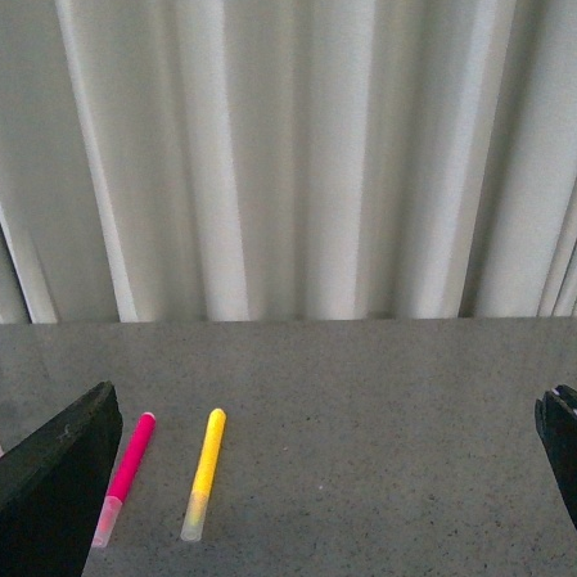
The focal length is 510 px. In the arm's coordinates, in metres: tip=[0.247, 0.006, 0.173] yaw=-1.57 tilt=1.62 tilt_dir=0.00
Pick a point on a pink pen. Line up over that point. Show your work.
Pink pen: at (124, 478)
Where the gripper would land: below the picture
Gap right in the picture ≈ -0.147 m
Gap up in the picture ≈ 0.229 m
Picture right, in the arm's axes = (cos(yaw), sin(yaw)) = (cos(-1.57), sin(-1.57)) = (0.001, -1.000)
Picture up, in the arm's axes = (-sin(yaw), cos(yaw)) = (1.000, 0.001)
Move = gap right · picture right + gap up · picture up = -0.147 · (0.001, -1.000) + 0.229 · (1.000, 0.001) = (0.229, 0.147) m
Goal = tip + move = (0.247, 0.006) + (0.229, 0.147) = (0.476, 0.153) m
Length of the move = √(0.229² + 0.147²) = 0.272 m
Lined up already (within 0.02 m)? 0.272 ≥ 0.02, so no
